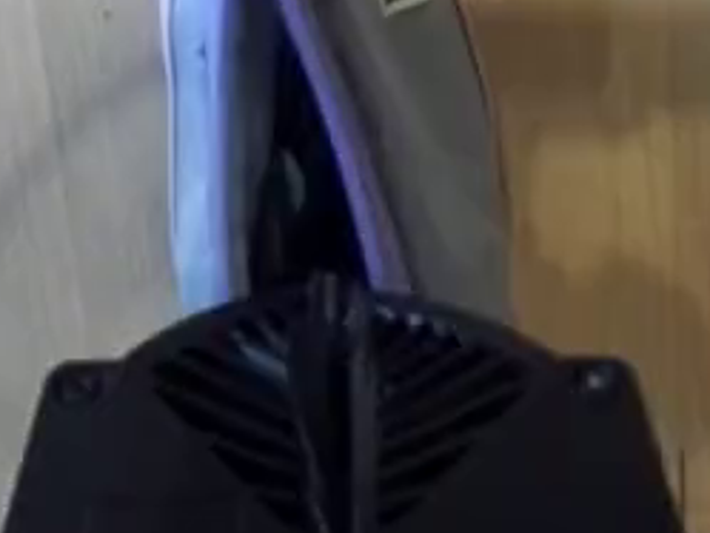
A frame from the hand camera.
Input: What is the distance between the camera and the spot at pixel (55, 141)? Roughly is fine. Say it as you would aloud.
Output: three hundred thirteen millimetres
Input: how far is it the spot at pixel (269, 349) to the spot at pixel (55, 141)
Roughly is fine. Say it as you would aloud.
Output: one hundred seventy-six millimetres
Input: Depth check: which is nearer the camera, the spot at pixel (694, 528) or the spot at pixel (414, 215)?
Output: the spot at pixel (414, 215)
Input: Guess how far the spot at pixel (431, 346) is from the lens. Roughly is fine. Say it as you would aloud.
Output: one hundred fifty-eight millimetres
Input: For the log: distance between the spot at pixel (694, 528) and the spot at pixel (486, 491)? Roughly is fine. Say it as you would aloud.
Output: two hundred thirty-eight millimetres
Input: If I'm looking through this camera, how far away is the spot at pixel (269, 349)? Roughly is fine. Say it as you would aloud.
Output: one hundred sixty-two millimetres
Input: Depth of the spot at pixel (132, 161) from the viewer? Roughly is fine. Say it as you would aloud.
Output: three hundred fourteen millimetres
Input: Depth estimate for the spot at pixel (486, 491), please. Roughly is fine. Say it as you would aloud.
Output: one hundred twenty-nine millimetres
